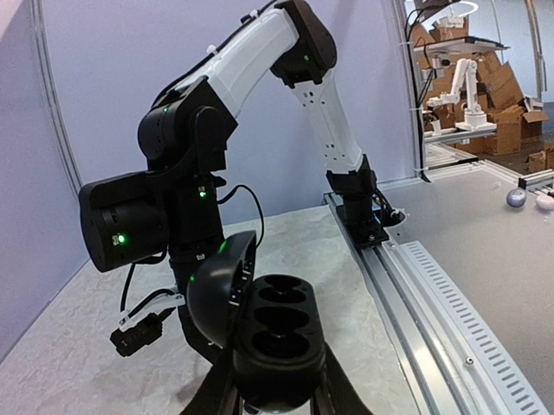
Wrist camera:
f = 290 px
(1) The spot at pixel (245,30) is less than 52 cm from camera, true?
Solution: Yep.
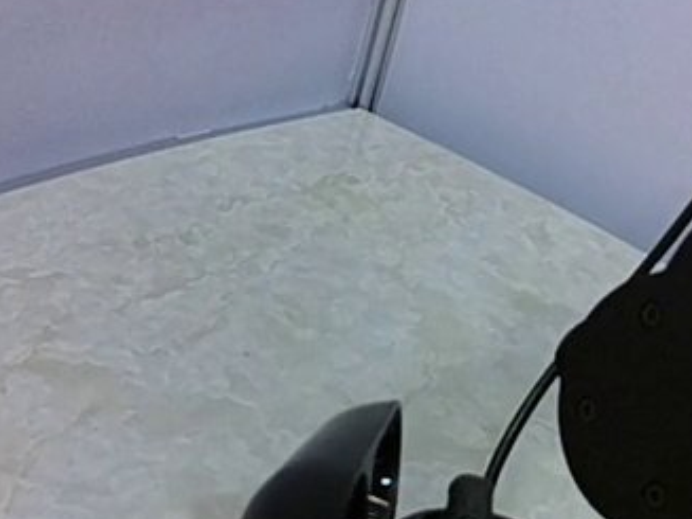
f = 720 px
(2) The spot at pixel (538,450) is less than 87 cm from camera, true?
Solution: Yep.
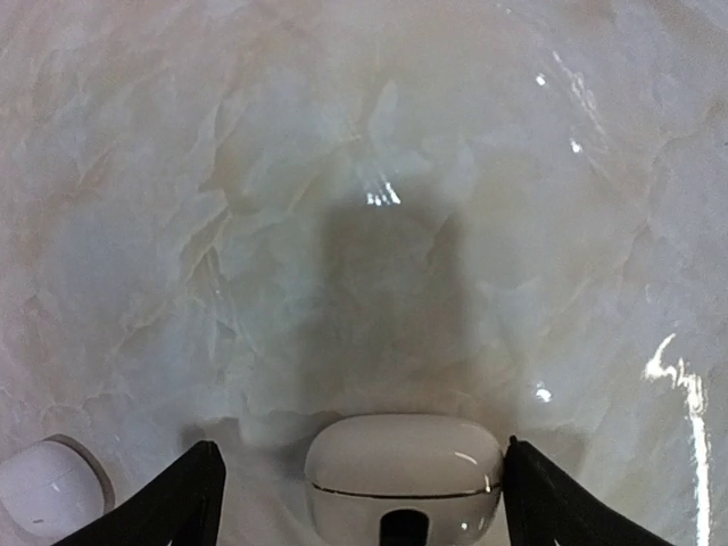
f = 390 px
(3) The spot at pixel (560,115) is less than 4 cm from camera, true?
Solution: Nope.
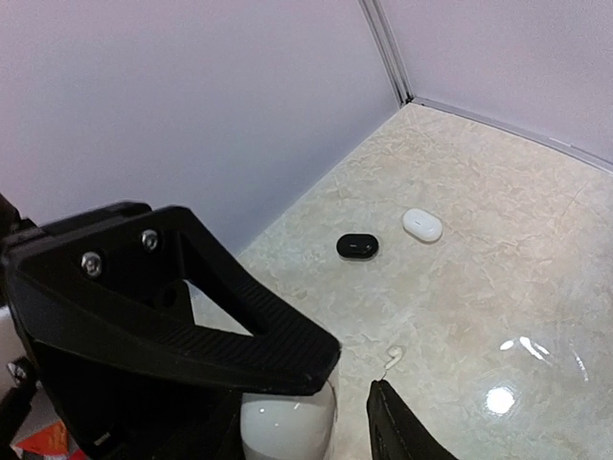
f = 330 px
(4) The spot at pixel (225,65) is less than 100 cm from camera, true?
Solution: Yep.
